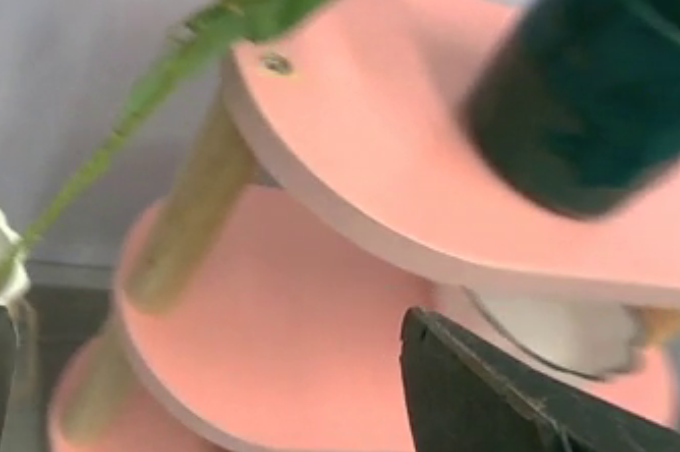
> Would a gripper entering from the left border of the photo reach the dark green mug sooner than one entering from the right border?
No.
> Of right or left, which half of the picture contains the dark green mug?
Right.
